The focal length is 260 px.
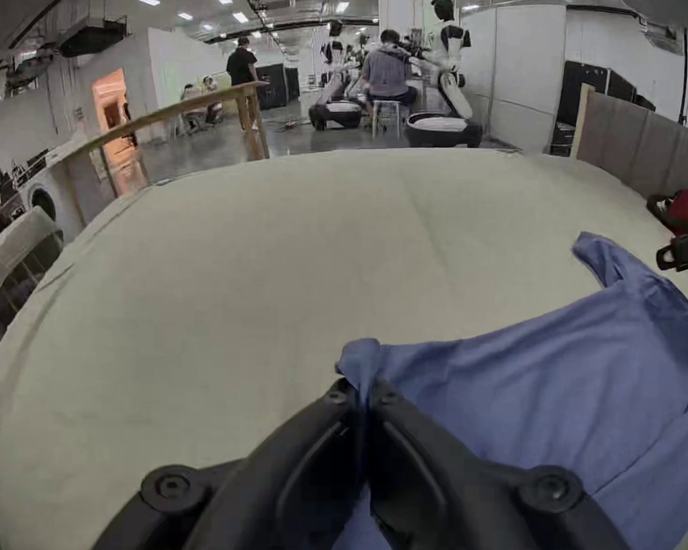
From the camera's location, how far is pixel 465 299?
289 millimetres

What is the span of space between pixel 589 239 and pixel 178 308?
2.206 ft

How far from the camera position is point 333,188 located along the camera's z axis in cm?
56.3

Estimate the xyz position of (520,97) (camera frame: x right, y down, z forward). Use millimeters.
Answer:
(1877, -1918, 1978)

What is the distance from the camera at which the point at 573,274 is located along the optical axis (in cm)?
29.9

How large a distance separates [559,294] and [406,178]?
0.43 m

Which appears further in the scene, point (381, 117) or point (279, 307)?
point (381, 117)

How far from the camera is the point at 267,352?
0.26 m

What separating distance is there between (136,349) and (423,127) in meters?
2.44

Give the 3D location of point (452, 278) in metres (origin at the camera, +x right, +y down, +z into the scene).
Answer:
(0.138, 0.005, 0.318)

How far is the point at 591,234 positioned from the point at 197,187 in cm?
97.9

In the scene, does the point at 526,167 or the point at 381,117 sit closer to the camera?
the point at 526,167

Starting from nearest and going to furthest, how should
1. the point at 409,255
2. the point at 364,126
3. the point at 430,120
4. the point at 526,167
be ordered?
the point at 409,255 → the point at 526,167 → the point at 430,120 → the point at 364,126

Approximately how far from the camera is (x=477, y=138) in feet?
6.58

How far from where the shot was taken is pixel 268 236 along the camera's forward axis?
425mm

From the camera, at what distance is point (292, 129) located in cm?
351.7

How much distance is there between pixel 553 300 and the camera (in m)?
0.27

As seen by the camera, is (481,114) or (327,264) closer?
(327,264)

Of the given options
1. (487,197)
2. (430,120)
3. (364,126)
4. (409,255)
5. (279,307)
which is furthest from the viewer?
(364,126)

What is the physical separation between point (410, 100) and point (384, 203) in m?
2.74

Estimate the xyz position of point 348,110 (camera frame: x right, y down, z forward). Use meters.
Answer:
(0.031, -2.133, 2.999)

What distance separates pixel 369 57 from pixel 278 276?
2.86 m

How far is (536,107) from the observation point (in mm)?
1831
